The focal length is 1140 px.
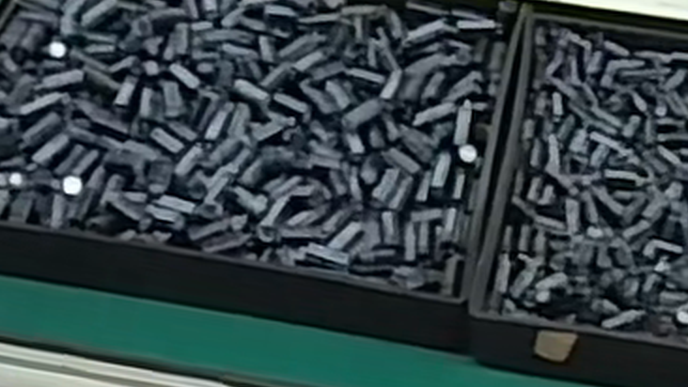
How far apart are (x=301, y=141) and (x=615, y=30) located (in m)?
0.147

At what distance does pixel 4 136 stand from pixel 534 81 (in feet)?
0.713

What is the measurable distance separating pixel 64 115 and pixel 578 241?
21.6 centimetres

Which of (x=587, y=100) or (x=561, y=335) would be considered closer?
(x=561, y=335)

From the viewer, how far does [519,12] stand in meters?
0.484

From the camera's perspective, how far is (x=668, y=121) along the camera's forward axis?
468 mm

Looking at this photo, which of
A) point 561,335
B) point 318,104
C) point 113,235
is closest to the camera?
point 561,335

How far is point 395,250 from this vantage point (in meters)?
0.438

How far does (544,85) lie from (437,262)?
0.325 ft

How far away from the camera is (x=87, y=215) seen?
0.440 m

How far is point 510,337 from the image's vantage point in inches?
15.82

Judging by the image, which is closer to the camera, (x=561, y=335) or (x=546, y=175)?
(x=561, y=335)

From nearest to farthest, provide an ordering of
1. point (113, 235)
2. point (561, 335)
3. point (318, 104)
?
point (561, 335) < point (113, 235) < point (318, 104)

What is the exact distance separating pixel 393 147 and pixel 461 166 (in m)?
0.032

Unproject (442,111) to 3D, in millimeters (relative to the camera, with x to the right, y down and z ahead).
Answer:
(41, -34, 468)

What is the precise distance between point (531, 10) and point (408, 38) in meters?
0.055

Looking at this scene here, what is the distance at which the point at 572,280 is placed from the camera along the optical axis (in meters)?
0.410

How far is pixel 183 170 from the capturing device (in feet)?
1.526

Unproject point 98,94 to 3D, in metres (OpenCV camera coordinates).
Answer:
(-0.103, -0.042, 0.487)

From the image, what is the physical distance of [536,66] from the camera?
0.480m

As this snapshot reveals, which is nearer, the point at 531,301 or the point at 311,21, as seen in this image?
the point at 531,301

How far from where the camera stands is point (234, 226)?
0.443 metres

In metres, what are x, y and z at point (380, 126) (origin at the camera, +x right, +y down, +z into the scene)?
(0.015, -0.028, 0.475)
